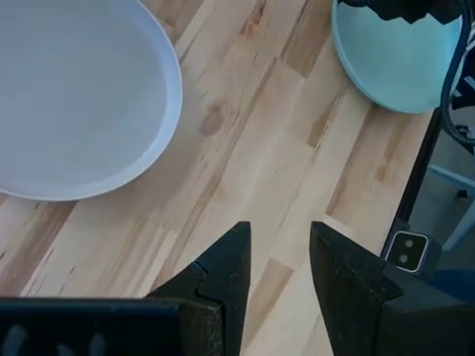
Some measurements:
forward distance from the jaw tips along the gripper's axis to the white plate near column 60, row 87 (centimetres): 18
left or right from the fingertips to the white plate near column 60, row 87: left
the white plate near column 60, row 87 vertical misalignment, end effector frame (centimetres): up: 4
